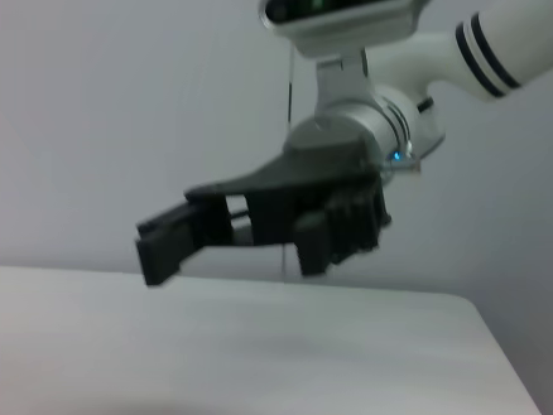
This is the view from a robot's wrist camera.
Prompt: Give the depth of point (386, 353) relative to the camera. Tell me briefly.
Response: Maybe 0.677 m.

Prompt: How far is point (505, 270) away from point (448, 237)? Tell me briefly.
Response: About 0.070 m.

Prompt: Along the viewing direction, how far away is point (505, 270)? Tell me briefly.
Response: Roughly 0.856 m.

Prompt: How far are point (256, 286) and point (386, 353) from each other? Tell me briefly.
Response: I get 0.198 m.

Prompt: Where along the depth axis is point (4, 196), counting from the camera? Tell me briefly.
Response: Close to 0.858 m.

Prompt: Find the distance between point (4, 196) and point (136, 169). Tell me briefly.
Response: About 0.154 m.

